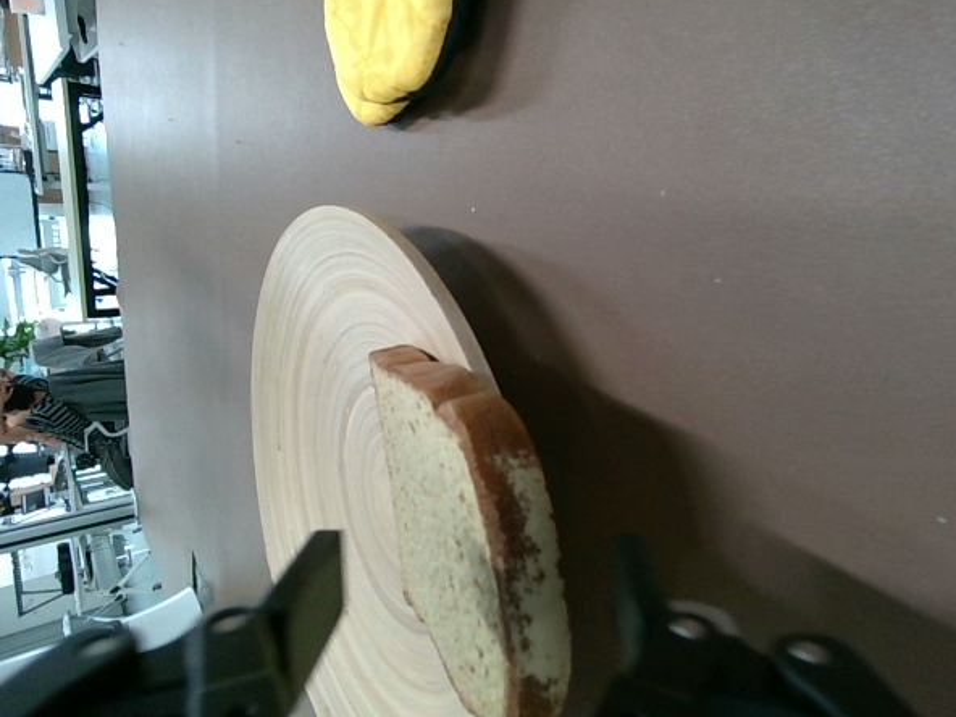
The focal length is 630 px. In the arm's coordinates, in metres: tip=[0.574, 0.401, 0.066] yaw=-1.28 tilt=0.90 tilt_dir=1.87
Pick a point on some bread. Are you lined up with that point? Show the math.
Bread: at (469, 541)
Going straight down, the gripper lands at: (479, 559)
Error right in the picture ≈ -0.006 m
Error up in the picture ≈ 0.003 m
Picture right, in the arm's axes = (cos(yaw), sin(yaw)) = (cos(-1.28), sin(-1.28)) = (0.287, -0.958)
Picture up, in the arm's axes = (-sin(yaw), cos(yaw)) = (0.958, 0.287)
Move = error right × picture right + error up × picture up = -0.006 × (0.287, -0.958) + 0.003 × (0.958, 0.287) = (0.001, 0.007) m
Goal = tip + move = (0.574, 0.401) + (0.001, 0.007) = (0.575, 0.408) m
Length of the move = √(0.001² + 0.007²) = 0.007 m
Lined up (within 0.02 m)? 0.007 < 0.02, so yes
